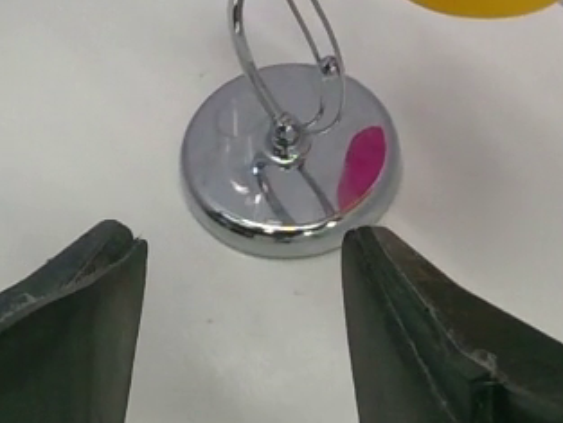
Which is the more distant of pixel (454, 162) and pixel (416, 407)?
Pixel (454, 162)
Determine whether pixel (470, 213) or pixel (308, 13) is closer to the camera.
Pixel (470, 213)
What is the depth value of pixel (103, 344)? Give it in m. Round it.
0.12 meters
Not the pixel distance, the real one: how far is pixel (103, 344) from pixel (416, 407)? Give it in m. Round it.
0.05 meters
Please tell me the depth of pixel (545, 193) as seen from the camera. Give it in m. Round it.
0.51 meters
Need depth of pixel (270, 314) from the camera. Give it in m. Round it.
0.48 meters
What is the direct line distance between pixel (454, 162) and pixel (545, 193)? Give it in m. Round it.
0.06 meters
